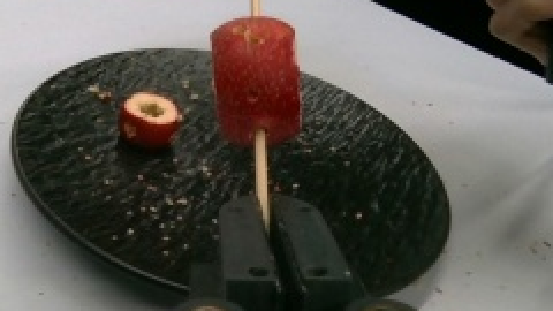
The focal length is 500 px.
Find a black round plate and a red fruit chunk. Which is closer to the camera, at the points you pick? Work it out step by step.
Black round plate: pixel (132, 201), depth ≈ 21.2 cm
Red fruit chunk: pixel (254, 49), depth ≈ 10.1 cm
Comparison: 10.1 < 21.2
Answer: red fruit chunk
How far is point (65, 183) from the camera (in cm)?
20.4
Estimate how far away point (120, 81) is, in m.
0.282
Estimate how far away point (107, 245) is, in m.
0.176
